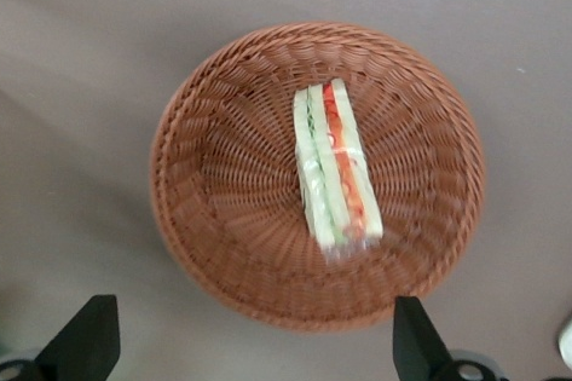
left/right shift for the basket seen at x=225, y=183 (millimetres; positive means right):
-54
distance from camera to the basket (millimetres):
458
